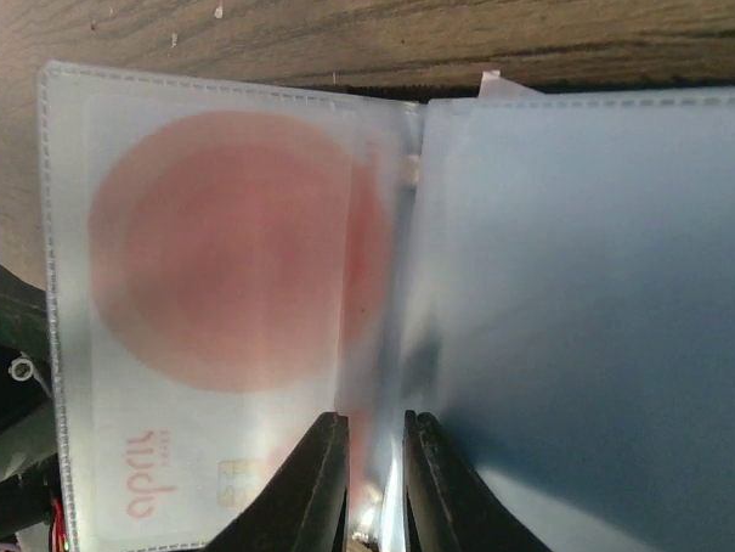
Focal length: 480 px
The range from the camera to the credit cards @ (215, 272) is 0.084 metres.
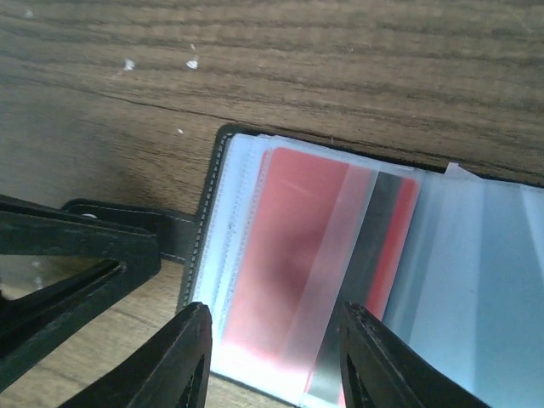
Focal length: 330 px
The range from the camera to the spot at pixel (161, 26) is 0.151 metres.
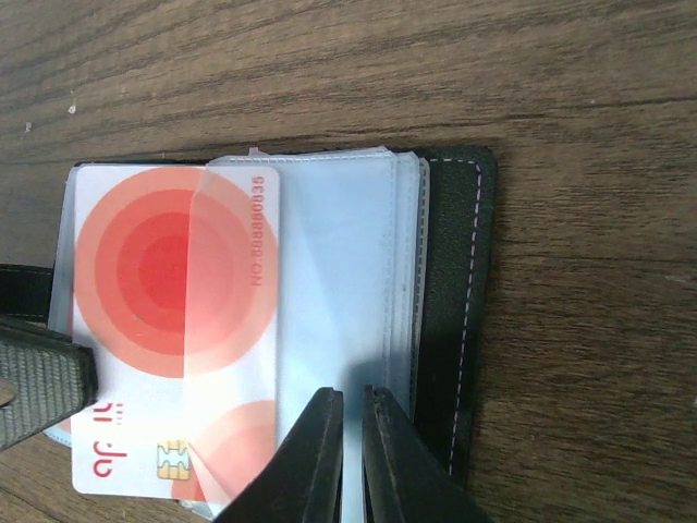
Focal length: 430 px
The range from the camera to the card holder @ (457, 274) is 0.089 metres.
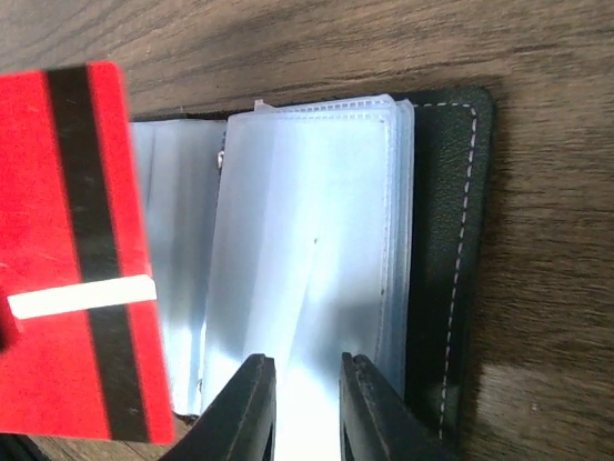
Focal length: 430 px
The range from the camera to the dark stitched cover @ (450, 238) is 0.084 metres.
